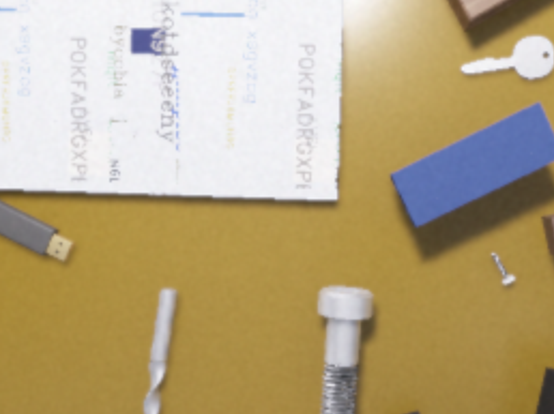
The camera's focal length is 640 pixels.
1. What is the distance between the block @ 477,164 and the key @ 520,61, measured point to point?
(A) 29cm (B) 15cm (C) 7cm
(C) 7cm
2. Depth to the block @ 477,164, please.
(A) 33cm (B) 58cm
(A) 33cm
3. How far is the bolt @ 342,352 from where the picture was taken?
(A) 22cm (B) 35cm
(B) 35cm
4. Q: distance between the surface at 441,176 and the bolt @ 342,352?
(A) 6cm (B) 11cm (C) 4cm
(B) 11cm
5. How far from the camera would you say the key @ 520,61 is?
(A) 35cm (B) 64cm
(A) 35cm
6. Work out how far the surface at 441,176 is from the camera's viewpoint.
(A) 20cm (B) 33cm
(B) 33cm
7. Tell me the distance between the camera and the surface at 284,335.
(A) 13cm (B) 38cm (C) 22cm
(B) 38cm
8. Camera distance of the surface at 155,380?
(A) 39cm (B) 78cm
(A) 39cm
